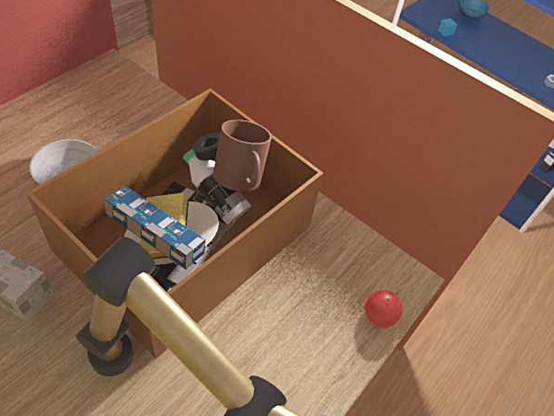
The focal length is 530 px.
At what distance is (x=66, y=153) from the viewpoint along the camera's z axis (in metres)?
1.124

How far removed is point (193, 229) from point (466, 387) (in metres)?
1.048

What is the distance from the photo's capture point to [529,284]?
5.949 feet

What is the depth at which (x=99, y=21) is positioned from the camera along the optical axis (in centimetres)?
129.8

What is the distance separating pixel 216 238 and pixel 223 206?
0.069m

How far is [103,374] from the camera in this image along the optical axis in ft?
2.836

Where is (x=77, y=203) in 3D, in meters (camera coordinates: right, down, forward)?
(-0.360, -0.007, 0.975)

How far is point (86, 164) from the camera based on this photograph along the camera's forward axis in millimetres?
930

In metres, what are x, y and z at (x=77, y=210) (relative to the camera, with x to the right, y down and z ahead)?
(-0.364, 0.004, 0.986)

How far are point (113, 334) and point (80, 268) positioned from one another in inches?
7.34

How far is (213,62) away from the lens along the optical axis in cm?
139.2

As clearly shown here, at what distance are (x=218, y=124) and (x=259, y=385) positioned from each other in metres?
0.648

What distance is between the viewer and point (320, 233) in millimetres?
1092

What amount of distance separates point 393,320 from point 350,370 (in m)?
0.116

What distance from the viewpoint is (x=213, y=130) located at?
114.4 centimetres

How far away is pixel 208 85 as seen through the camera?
146.6 cm

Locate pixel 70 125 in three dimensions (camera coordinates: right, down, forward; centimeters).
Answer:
(-46.0, -18.4, 120.4)

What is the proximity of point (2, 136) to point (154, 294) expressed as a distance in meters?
0.781
